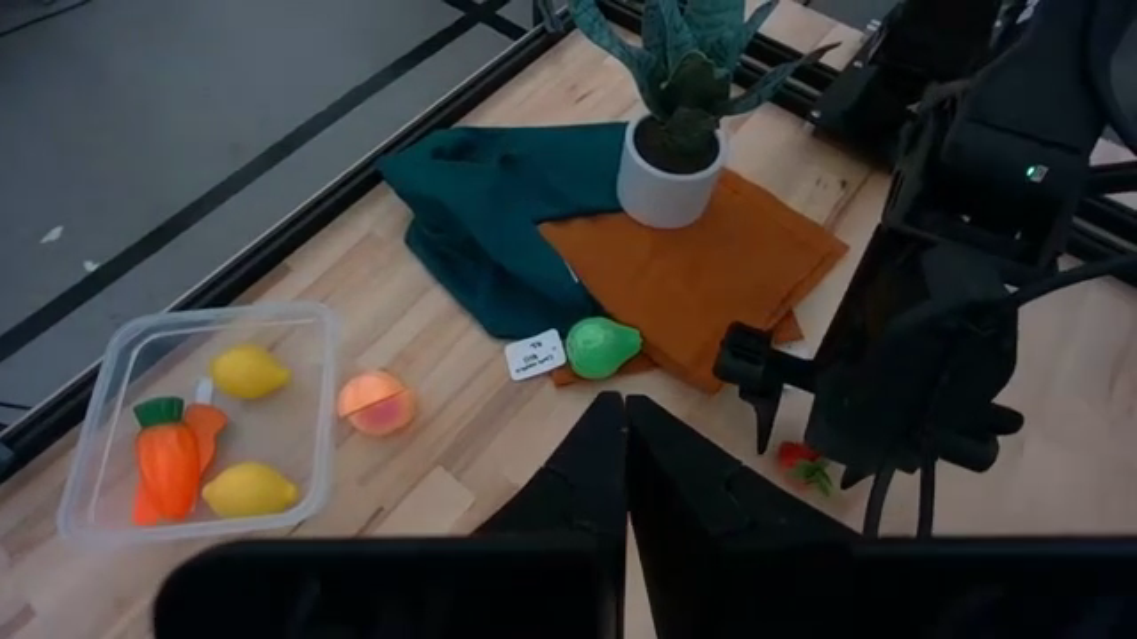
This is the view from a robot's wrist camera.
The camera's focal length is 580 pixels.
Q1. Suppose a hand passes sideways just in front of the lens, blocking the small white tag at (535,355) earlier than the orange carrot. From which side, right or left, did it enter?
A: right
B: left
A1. A

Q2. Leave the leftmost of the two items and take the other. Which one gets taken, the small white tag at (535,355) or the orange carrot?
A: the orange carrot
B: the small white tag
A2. B

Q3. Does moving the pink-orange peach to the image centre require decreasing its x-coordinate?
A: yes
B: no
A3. B

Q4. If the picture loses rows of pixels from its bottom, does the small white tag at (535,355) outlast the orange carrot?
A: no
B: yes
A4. B

